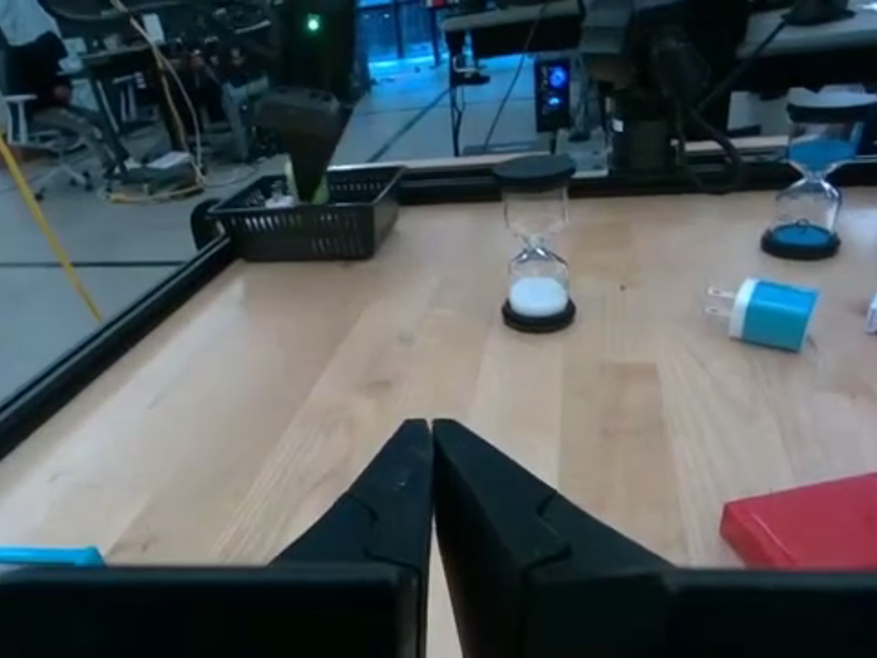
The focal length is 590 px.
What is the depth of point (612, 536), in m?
0.064
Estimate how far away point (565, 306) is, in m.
0.371
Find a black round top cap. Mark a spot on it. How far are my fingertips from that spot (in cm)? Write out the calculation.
Where the fingertips would meet: at (425, 438), depth ≈ 11.0 cm
Black round top cap: at (530, 172), depth ≈ 33.2 cm
Forward = object depth - fingertip depth = 33.2 - 11.0 = 22.2 cm
Right of the fingertips ≈ 8.0 cm
Down from the fingertips ≈ -11.0 cm
Total distance = √(forward² + right² + down²) = √(22.2² + 8.0² + (-11.0)²) = 26.0 cm
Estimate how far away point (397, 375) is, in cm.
35.0
